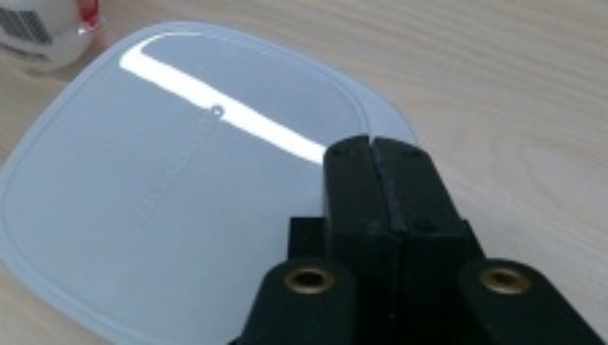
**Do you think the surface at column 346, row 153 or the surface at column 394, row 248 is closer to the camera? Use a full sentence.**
Comparing the surface at column 346, row 153 with the surface at column 394, row 248, the nearer to the camera is the surface at column 394, row 248.

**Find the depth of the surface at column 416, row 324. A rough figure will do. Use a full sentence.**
The surface at column 416, row 324 appears at a camera distance of 8 centimetres.

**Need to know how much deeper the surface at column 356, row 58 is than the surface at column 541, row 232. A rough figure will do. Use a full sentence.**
Seen from the camera, the surface at column 356, row 58 lies further off than the surface at column 541, row 232 by about 5 centimetres.

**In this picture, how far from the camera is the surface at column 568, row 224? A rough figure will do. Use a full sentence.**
The surface at column 568, row 224 sits 23 centimetres from the camera.

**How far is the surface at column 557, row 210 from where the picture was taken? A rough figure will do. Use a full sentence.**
From the viewpoint of this photo, the surface at column 557, row 210 is 23 centimetres away.

